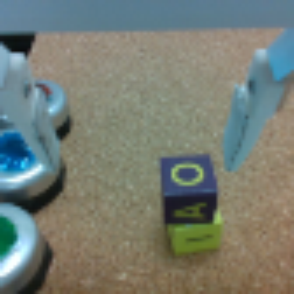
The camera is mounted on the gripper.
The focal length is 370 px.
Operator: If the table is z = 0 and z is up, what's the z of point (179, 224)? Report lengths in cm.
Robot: 3.5 cm
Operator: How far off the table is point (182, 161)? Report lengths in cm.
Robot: 6.6 cm
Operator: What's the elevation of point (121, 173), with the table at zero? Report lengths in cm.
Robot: 0.0 cm
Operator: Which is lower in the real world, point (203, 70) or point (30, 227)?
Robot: point (203, 70)
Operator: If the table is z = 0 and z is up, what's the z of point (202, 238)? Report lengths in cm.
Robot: 1.7 cm
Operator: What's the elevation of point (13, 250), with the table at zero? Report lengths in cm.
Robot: 3.6 cm
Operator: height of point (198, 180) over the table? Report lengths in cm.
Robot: 6.6 cm
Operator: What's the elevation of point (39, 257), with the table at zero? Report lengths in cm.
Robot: 2.2 cm
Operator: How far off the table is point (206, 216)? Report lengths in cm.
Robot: 4.2 cm
